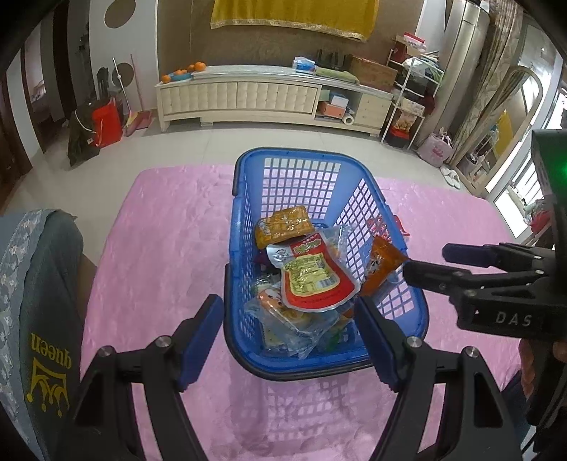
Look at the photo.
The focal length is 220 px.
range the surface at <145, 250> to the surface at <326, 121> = 1527 mm
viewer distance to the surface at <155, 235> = 317 mm
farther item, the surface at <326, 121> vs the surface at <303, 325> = The surface at <326, 121>
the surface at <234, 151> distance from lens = 1209 mm
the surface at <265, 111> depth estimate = 1358 mm
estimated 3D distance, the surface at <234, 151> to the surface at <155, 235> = 1009 mm
